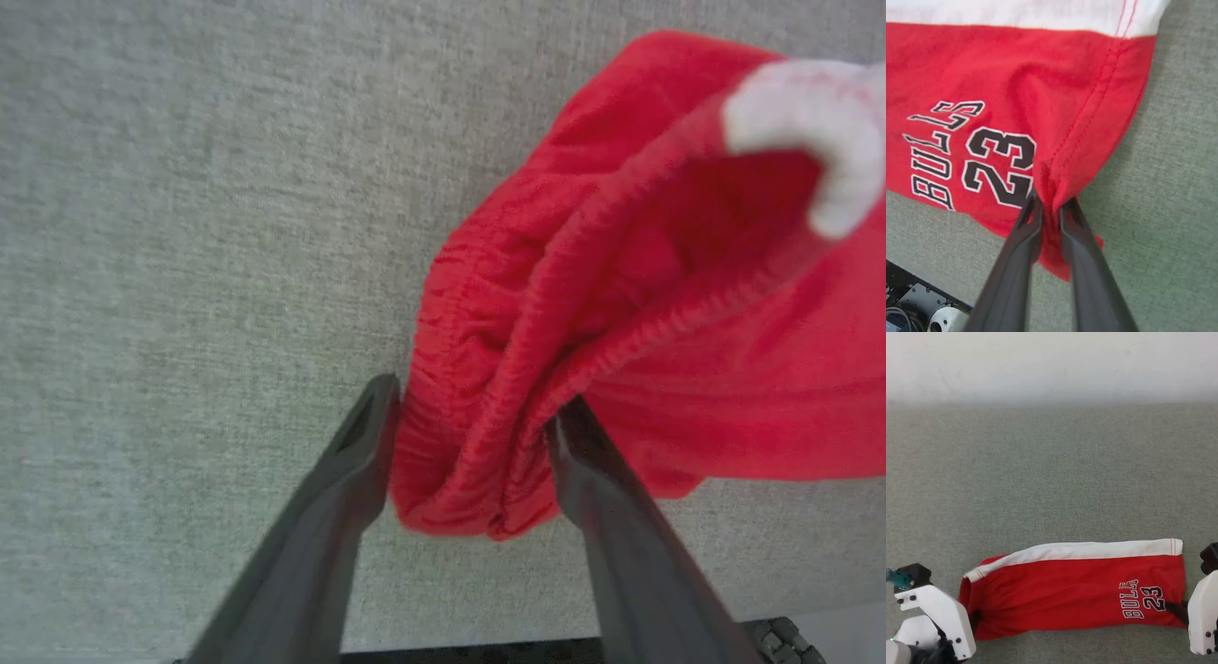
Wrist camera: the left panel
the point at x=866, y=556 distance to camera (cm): 17.2
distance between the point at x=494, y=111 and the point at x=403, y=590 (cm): 13.7
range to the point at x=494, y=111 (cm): 11.5
